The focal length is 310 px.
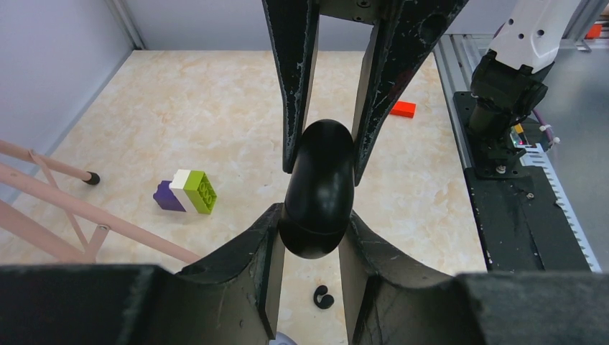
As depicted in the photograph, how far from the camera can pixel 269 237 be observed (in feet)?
0.334

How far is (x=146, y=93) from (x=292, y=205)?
65.4 centimetres

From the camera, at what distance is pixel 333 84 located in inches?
24.65

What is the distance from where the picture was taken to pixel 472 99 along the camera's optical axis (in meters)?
0.562

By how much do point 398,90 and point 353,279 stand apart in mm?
68

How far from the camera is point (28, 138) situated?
21.20 inches

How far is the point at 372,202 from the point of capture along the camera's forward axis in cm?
45.4

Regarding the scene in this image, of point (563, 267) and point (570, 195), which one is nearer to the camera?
point (563, 267)

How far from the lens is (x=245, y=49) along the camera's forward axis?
0.781m

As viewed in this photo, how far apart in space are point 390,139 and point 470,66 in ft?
0.904

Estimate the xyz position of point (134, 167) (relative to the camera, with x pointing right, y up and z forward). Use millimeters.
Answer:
(-295, 9, 520)

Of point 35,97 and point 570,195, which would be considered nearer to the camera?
point 570,195

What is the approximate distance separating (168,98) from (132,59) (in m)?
0.203

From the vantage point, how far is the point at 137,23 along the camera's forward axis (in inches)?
29.83

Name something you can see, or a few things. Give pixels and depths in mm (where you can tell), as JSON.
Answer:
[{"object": "red block", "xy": [402, 108]}, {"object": "table", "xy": [216, 94], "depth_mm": 627}]

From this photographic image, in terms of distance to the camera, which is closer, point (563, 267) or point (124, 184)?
point (563, 267)

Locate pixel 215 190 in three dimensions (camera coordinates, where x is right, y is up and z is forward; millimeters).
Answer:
(-147, -27, 483)

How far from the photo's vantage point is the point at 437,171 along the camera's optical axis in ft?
1.579
